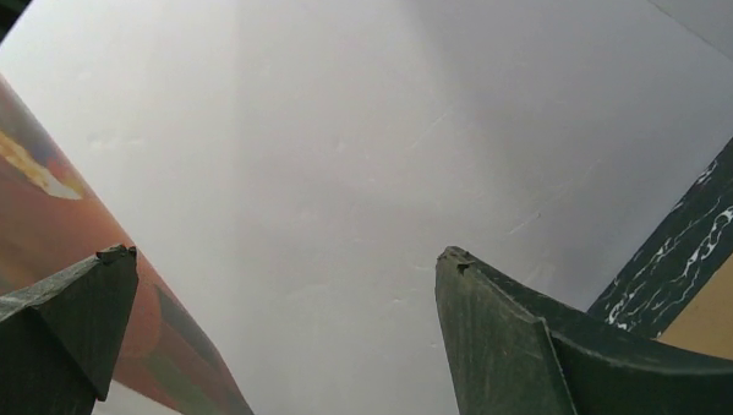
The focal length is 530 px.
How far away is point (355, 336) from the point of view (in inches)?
31.10

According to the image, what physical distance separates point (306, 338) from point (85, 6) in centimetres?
62.2

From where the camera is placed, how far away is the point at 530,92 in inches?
30.69

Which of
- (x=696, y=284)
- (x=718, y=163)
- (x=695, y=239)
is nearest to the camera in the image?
(x=696, y=284)

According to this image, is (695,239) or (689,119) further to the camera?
(689,119)

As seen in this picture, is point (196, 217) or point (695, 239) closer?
point (695, 239)

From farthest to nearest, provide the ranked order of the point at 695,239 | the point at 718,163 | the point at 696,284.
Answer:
the point at 718,163
the point at 695,239
the point at 696,284

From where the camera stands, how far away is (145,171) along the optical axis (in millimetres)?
785

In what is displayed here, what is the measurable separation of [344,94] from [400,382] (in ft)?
1.409

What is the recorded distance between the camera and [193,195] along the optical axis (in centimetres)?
78.6

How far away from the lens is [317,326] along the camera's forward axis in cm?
79.0

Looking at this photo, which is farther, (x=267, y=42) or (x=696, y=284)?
(x=267, y=42)

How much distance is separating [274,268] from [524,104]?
0.433 metres

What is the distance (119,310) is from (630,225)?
30.73 inches

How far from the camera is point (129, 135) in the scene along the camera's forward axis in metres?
0.785

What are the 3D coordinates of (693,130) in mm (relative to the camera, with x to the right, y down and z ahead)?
(450, -108, 781)

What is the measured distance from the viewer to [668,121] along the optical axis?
2.563 ft

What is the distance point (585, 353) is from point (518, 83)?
753mm

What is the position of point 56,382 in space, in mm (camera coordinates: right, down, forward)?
(-60, 34, 96)

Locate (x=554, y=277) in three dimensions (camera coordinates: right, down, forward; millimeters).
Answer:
(263, 98, 784)

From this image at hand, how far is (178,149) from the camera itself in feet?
2.575

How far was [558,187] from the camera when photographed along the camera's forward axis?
78.2cm

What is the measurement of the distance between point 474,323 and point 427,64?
0.703 meters
